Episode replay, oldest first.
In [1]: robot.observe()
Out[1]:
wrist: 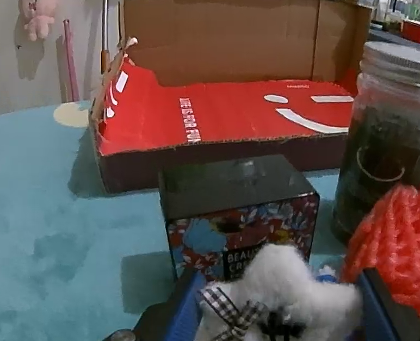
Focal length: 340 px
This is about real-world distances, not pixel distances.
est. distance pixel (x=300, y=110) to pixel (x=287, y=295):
0.332m.
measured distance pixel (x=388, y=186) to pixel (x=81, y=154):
0.275m.
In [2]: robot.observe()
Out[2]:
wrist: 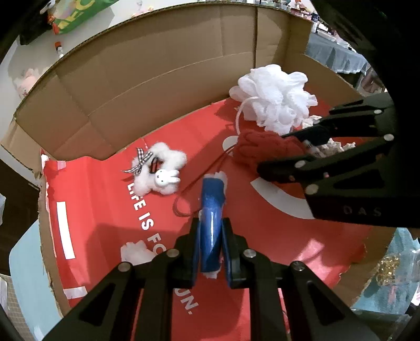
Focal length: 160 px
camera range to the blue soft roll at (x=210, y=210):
0.113m.
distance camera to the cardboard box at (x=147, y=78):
0.128m.
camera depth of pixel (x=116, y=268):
0.060m.
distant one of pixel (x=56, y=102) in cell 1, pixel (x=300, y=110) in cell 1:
Pixel (x=56, y=102) in cell 1.
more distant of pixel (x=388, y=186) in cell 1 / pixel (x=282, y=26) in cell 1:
Pixel (x=282, y=26) in cell 1.
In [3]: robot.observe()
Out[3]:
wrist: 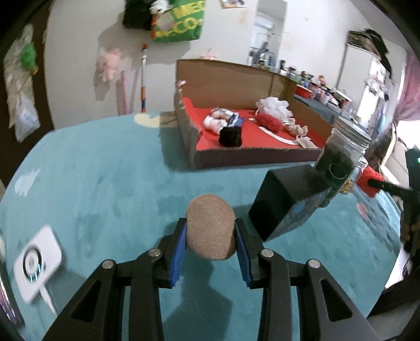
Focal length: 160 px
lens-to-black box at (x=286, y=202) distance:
0.119m.
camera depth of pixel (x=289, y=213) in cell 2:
0.135m.
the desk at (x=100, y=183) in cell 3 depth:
0.181m.
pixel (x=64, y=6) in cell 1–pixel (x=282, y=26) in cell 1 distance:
1.067m.
